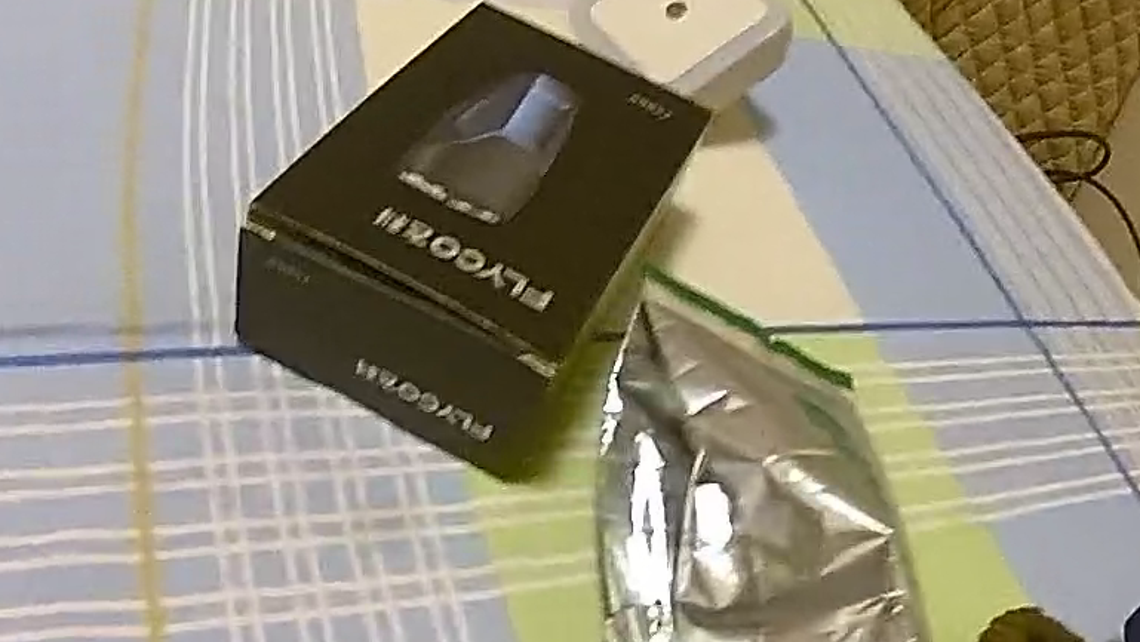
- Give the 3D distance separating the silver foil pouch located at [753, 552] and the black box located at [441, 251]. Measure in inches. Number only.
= 3.7
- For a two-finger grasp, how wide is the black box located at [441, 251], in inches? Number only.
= 3.1
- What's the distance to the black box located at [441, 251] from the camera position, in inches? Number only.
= 9.6
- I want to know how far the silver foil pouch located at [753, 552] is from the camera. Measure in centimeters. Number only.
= 22.6
